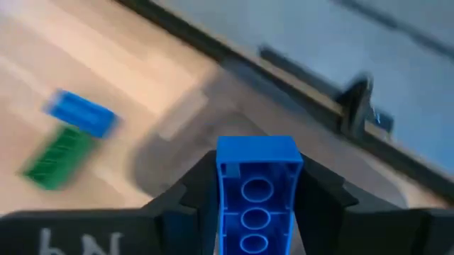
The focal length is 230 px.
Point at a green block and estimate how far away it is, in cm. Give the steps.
Position in the image: (50, 171)
Endpoints: (47, 146), (74, 170)
Size in pixels = sqrt((74 - 47)^2 + (170 - 146)^2) = 36 px
True size ≈ 3.5 cm
Depth = focal length * true size / size in pixels = 230 * 3.5 / 36 = 22.4 cm
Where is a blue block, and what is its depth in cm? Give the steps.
Position in the image: (259, 160)
Endpoints: (220, 195), (294, 195)
Size in pixels = 294 - 220 = 74 px
True size ≈ 2.8 cm
Depth = focal length * true size / size in pixels = 230 * 2.8 / 74 = 8.7 cm
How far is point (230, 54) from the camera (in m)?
0.286
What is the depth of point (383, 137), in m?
0.234
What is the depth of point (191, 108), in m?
0.269
